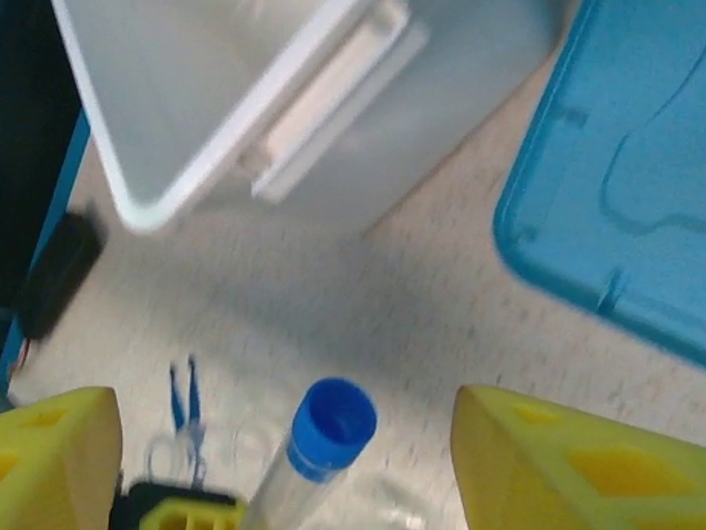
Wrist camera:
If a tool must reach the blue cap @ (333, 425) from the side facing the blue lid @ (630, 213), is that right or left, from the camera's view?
Right.
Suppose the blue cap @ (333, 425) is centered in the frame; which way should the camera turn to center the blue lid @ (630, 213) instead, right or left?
Right.
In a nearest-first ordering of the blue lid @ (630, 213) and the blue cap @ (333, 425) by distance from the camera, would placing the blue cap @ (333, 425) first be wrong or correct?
Correct.
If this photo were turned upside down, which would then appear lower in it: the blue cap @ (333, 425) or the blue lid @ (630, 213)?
The blue lid.
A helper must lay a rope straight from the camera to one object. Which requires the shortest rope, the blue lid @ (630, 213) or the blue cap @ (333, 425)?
The blue cap.
